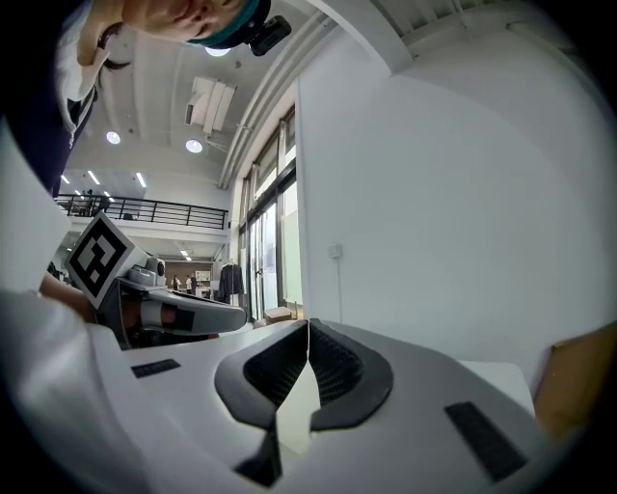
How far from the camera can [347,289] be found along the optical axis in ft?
2.817

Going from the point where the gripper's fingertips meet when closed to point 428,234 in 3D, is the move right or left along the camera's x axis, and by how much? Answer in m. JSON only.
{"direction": "right", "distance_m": 0.540}

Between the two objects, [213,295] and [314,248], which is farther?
[213,295]

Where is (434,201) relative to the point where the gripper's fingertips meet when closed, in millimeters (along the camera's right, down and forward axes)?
(573, -258, 407)

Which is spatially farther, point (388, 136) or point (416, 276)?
point (388, 136)

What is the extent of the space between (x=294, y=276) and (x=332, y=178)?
4.371 feet

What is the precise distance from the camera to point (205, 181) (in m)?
4.648

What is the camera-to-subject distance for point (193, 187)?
14.217ft

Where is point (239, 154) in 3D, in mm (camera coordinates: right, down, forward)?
(-2177, -2940, 3938)

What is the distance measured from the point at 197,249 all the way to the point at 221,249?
1038 millimetres

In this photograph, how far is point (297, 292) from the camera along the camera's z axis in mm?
1839

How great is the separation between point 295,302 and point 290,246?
775 mm

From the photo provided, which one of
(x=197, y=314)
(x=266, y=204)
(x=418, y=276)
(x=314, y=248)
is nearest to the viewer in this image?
(x=197, y=314)

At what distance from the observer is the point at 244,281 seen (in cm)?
350.1

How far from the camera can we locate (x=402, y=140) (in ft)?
2.014

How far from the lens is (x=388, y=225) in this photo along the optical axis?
0.692 metres

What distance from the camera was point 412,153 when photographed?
1.905 ft

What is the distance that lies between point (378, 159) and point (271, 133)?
377.3 cm

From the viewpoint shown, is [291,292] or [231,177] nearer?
[291,292]

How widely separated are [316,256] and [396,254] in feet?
1.917

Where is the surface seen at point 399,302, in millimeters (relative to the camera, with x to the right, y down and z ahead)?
(441, 267, 607)

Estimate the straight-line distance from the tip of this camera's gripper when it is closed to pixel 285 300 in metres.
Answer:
2.080

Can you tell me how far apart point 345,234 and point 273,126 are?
382.8cm

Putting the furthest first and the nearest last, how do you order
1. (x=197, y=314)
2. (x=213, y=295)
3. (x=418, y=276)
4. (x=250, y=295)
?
(x=213, y=295)
(x=250, y=295)
(x=418, y=276)
(x=197, y=314)

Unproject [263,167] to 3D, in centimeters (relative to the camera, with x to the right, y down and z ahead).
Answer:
(-121.5, -219.0, 362.1)

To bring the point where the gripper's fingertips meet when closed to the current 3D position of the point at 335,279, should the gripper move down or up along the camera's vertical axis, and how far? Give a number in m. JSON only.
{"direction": "down", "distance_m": 0.161}

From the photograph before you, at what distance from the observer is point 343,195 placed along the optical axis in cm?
93.7
